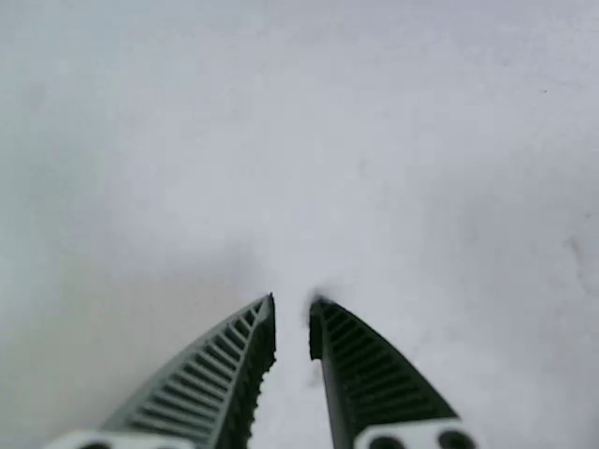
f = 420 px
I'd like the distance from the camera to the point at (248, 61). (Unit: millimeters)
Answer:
The camera is 196 mm from the point at (248, 61).
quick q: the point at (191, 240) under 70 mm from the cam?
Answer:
No.
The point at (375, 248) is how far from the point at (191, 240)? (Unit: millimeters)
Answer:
Close to 74 mm.
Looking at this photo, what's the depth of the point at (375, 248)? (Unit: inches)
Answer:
That's 6.8 in.
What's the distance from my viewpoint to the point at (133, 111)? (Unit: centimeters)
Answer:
Close to 18.6 cm.
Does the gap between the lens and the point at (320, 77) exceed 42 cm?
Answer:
No.
